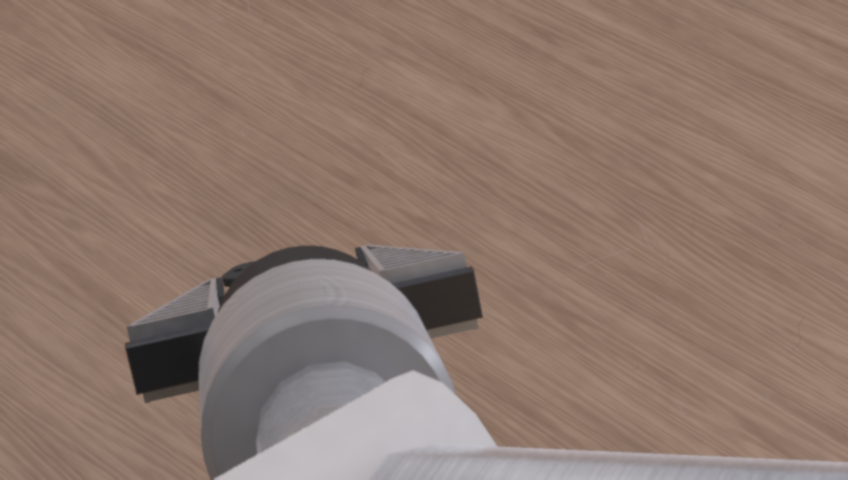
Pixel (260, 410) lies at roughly 48 centimeters from the camera.
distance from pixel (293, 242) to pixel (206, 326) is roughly 59 centimeters
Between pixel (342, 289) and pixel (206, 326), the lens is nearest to pixel (342, 289).
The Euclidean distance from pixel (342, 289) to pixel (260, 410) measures 4 centimeters.
